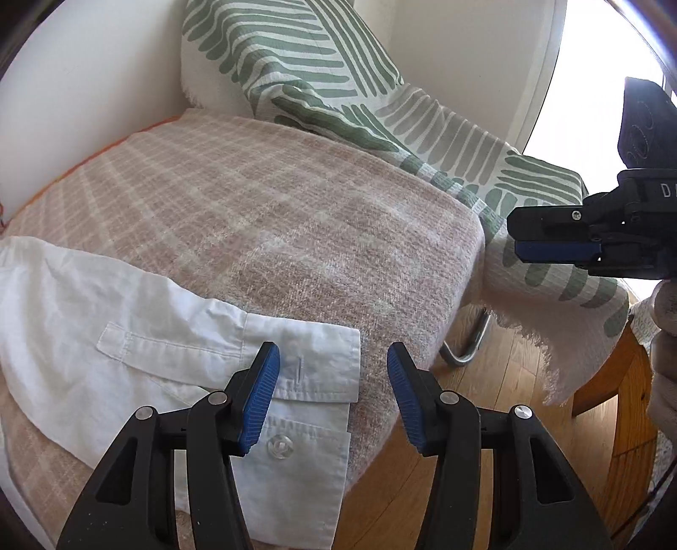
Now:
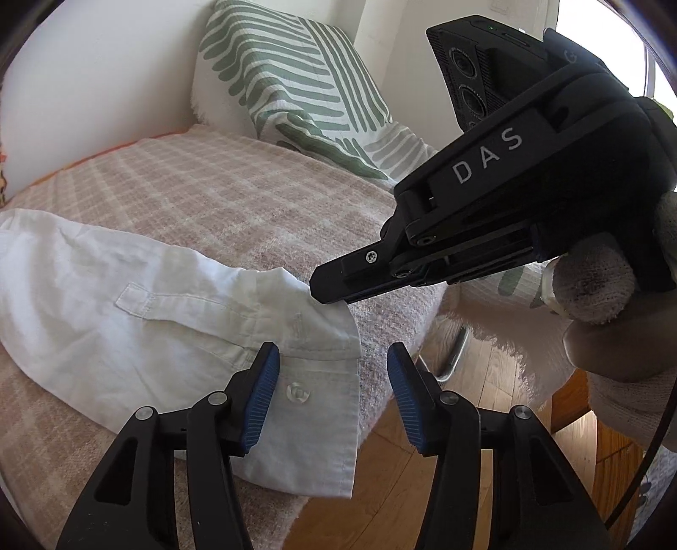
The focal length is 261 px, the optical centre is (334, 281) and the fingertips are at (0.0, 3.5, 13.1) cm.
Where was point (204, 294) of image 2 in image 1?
[181, 340]
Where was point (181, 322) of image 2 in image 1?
[161, 375]
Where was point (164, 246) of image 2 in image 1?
[139, 273]
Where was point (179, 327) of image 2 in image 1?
[159, 378]
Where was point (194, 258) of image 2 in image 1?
[167, 289]
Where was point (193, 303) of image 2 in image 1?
[171, 352]
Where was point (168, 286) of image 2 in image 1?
[143, 324]
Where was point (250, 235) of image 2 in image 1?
[231, 245]
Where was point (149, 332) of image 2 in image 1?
[129, 379]
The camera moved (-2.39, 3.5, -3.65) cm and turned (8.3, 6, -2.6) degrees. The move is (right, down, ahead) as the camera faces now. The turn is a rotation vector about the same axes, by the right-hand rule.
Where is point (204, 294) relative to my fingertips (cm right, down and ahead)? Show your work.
Match in image 1: (181, 340)
Lens distortion: too large to triangulate
Depth by eye ≈ 14.5 cm
Right of the camera ≈ -7.9 cm
Down from the camera ≈ 0.8 cm
From the fingertips = (right, down, depth) - fingertips = (-7.9, 0.8, 14.5) - (0.0, 3.5, 13.1) = (-7.9, -2.7, 1.4) cm
Between the fingers? no
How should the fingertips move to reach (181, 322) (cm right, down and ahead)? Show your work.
Match in image 1: (161, 375)
Lens distortion: too large to triangulate
Depth by eye ≈ 13.0 cm
Right of the camera ≈ -8.8 cm
Down from the camera ≈ 2.4 cm
From the fingertips = (right, down, depth) - fingertips = (-8.8, 2.4, 13.0) - (0.0, 3.5, 13.1) = (-8.8, -1.1, -0.1) cm
Between the fingers? no
